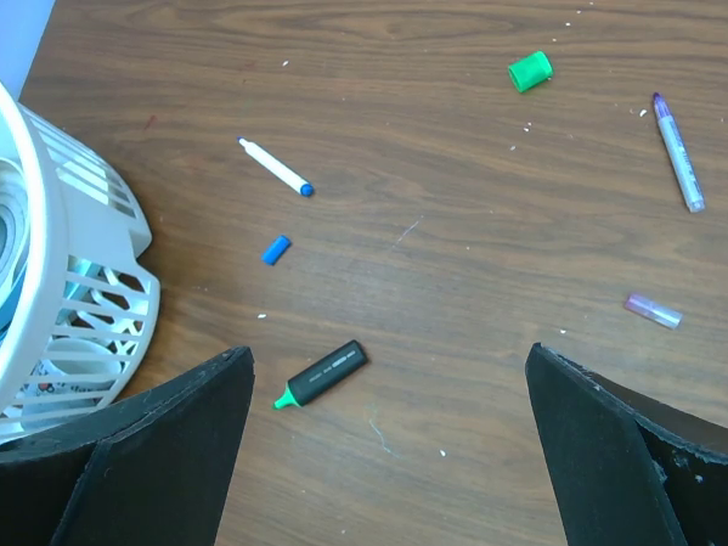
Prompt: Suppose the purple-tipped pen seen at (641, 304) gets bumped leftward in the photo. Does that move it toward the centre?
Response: yes

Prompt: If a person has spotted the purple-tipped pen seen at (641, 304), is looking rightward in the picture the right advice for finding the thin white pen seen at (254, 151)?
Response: no

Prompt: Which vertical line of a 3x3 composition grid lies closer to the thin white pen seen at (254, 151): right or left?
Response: left

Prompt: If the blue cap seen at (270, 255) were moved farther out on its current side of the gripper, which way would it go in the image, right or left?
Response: left

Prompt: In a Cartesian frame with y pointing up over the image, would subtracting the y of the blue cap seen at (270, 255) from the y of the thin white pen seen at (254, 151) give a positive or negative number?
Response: positive

